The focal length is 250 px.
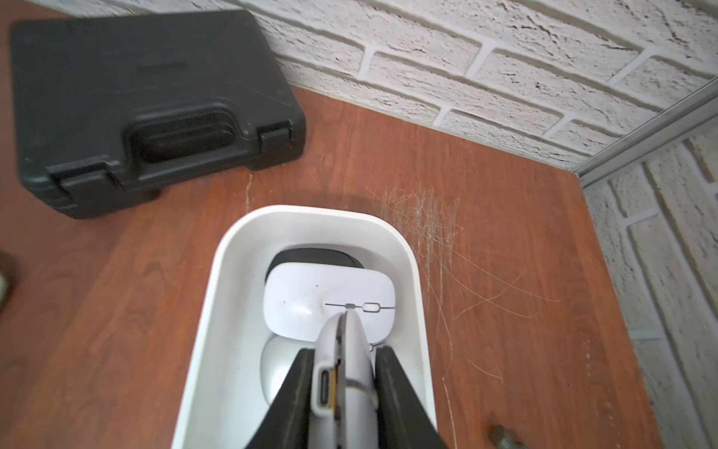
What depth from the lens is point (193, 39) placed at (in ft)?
0.913

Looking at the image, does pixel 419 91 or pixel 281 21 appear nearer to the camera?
pixel 281 21

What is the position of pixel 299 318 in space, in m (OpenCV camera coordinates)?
(-0.037, 0.072, 0.198)

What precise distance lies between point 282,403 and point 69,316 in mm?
255

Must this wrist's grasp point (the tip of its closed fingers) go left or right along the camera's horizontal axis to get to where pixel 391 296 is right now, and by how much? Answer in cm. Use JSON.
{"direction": "right", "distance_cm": 3.8}

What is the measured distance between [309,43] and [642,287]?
57.0 cm

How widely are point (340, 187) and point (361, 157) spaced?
5.9 centimetres

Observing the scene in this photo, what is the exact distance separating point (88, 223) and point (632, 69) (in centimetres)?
63.6

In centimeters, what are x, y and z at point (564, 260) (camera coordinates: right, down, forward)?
(30.9, 5.4, 35.6)

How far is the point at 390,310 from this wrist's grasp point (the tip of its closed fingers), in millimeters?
125

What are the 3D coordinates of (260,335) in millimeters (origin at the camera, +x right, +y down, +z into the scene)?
(-78, 97, 229)

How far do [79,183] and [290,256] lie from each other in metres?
0.176

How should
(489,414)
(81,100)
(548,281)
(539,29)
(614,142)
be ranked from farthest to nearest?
(614,142)
(548,281)
(539,29)
(489,414)
(81,100)

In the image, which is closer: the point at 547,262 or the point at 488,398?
the point at 488,398

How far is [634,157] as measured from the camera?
39.0cm

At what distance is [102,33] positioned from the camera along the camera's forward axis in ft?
0.816

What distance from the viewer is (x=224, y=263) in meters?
0.192

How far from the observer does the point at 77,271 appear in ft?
0.717

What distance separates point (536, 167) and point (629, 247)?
0.169 meters

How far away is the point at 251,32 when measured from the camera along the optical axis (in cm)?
30.7

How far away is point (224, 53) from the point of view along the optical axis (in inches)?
11.04

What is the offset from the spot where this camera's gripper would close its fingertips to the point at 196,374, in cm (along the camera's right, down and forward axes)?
(-9.4, 3.9, 6.2)

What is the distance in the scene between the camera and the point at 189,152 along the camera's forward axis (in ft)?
0.852

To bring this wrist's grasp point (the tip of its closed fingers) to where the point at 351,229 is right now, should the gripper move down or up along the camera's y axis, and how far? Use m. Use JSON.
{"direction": "up", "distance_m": 0.042}

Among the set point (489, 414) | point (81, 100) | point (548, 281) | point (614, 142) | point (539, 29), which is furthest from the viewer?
point (614, 142)

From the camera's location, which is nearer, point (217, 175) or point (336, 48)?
point (217, 175)

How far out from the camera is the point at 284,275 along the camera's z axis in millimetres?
206
